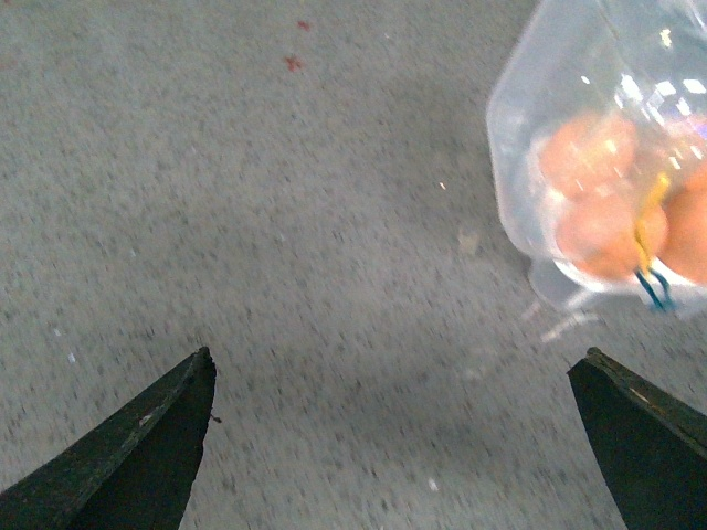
**Question:** The egg at (683, 254) is on the left or the right of the end effector? Answer in a sentence.
**Answer:** I'm going with right.

